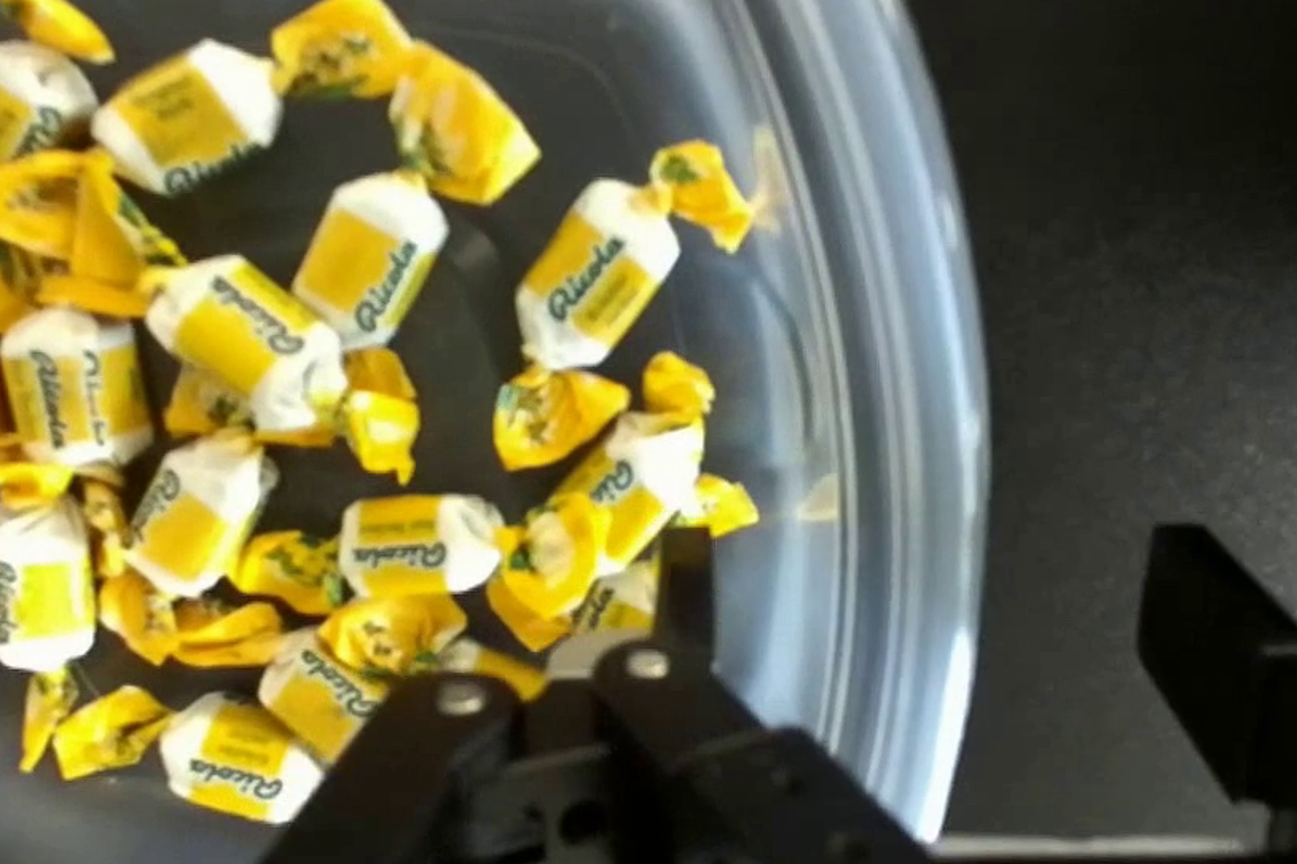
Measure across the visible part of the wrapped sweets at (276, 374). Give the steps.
True span ≈ 1.7 cm
Endpoints: (250, 416), (315, 315)
Span in the image = √((315 − 250)² + (416 − 315)²) = 120 px
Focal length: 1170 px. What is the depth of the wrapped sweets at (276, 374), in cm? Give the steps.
Depth = focal length × true span ÷ span in the image = 1170 × 1.7 ÷ 120 = 16.6 cm
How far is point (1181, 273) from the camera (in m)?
0.186
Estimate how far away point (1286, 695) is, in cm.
12.7
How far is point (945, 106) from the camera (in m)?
0.176
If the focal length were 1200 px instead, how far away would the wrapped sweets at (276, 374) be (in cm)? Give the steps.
Depth = focal length × true span ÷ span in the image = 1200 × 1.7 ÷ 120 = 17.0 cm
